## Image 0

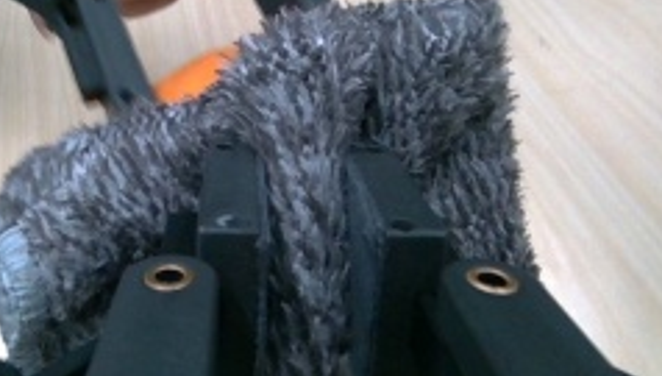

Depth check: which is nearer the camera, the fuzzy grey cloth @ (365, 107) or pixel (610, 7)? fuzzy grey cloth @ (365, 107)
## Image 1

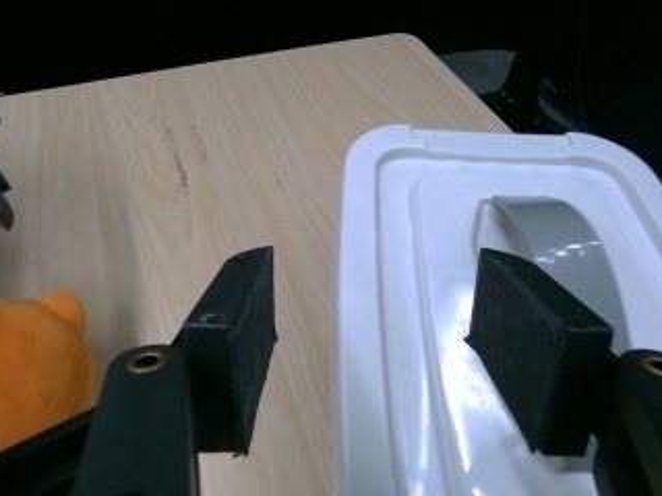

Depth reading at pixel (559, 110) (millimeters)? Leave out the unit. 1568
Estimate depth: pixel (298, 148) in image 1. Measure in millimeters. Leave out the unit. 447
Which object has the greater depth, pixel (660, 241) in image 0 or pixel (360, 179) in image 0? pixel (660, 241) in image 0
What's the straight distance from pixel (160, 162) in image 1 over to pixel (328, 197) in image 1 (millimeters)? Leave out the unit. 164
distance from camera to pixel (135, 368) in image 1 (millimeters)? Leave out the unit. 64
